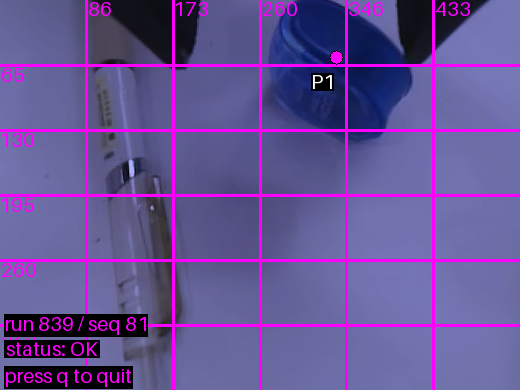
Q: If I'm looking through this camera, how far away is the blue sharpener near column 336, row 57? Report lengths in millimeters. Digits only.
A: 128
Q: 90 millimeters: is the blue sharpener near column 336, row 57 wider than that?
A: No
